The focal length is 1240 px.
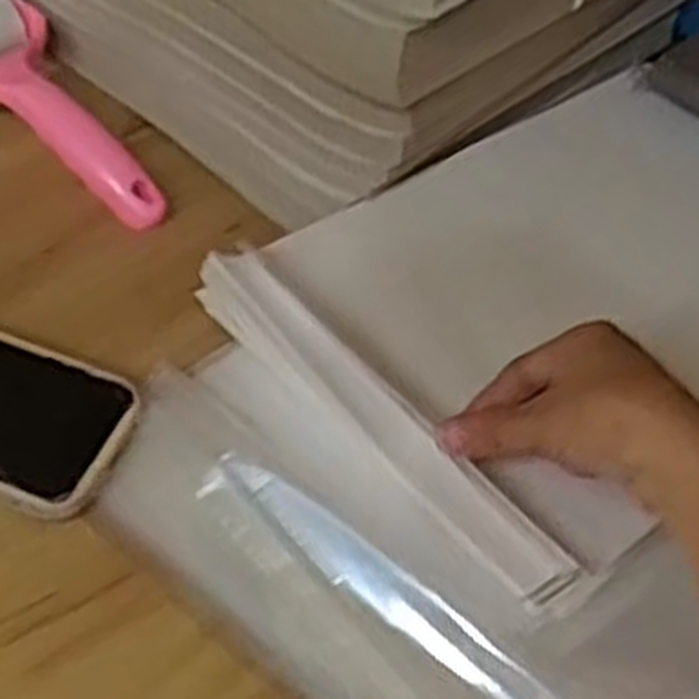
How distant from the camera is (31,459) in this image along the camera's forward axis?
0.520 m

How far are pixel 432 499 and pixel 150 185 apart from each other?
0.246 metres

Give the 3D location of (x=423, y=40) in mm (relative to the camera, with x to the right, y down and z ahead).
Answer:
(33, -143, 586)

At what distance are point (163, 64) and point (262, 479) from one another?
11.20 inches

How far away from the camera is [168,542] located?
1.691 feet

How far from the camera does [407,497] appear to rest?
0.528m

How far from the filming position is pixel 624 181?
70.6cm

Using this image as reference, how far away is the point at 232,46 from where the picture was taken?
658 millimetres

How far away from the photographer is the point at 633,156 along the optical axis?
71.6 cm

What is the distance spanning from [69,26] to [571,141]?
30.0 cm

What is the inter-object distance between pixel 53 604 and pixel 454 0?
32.8 cm

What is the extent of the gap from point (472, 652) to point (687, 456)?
0.403 ft

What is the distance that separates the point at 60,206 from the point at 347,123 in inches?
6.13

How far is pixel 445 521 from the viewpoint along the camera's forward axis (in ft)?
1.695

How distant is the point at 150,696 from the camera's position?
47.2 cm

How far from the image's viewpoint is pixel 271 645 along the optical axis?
0.494 meters

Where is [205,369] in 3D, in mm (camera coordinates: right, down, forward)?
(-71, 10, 598)

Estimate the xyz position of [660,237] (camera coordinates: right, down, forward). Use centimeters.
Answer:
(16.6, -6.0, 68.9)
